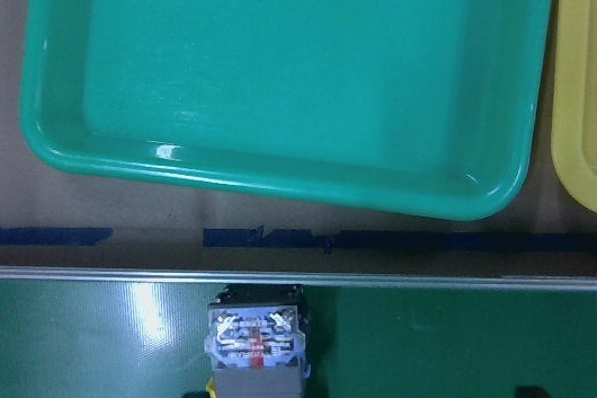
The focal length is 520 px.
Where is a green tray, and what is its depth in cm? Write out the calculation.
Location: (359, 76)
Opposite edges: (23, 81), (538, 81)
Size in the image = 538 - 23 = 515 px
Real size: about 24.9 cm
Distance from the camera = focal length * real size / size in the image = 520 * 24.9 / 515 = 25.1 cm
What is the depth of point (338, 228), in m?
0.282
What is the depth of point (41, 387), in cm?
22.1
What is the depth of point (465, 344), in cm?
21.5
